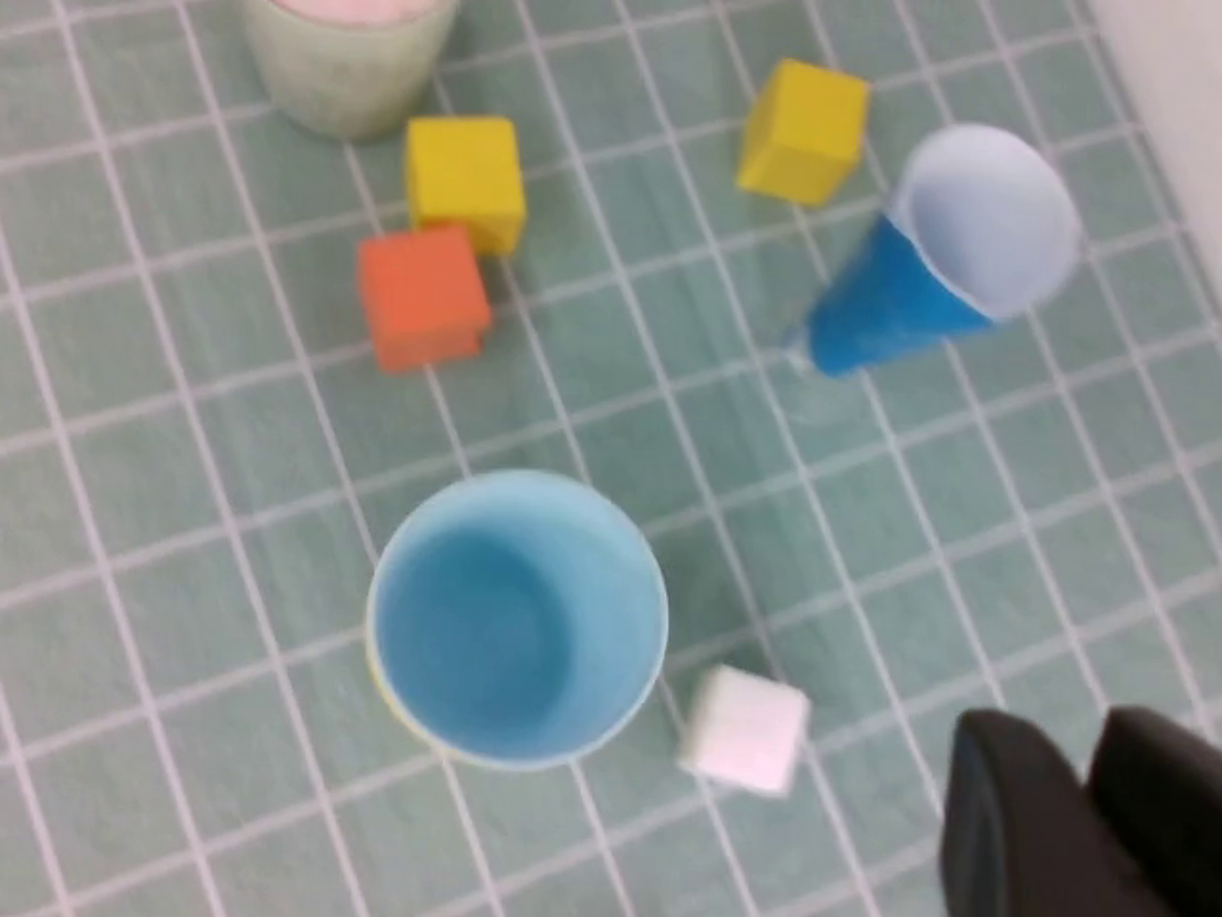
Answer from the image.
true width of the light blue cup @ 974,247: 5 cm.
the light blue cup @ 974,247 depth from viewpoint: 33 cm.
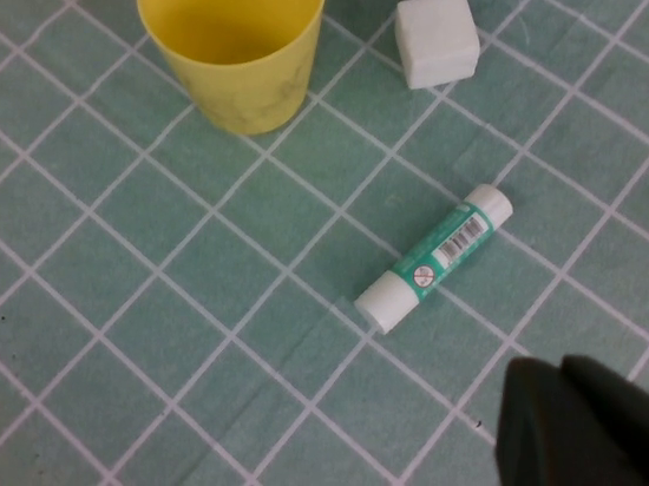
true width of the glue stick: 2 cm.
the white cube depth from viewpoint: 35 cm.
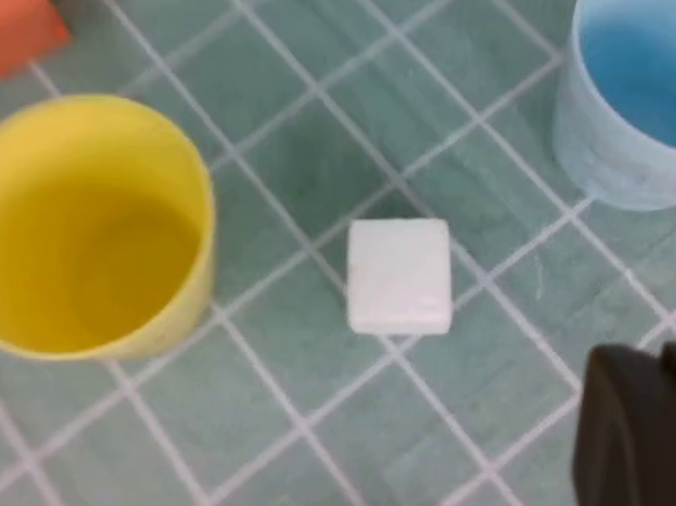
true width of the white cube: 3 cm.
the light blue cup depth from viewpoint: 36 cm.
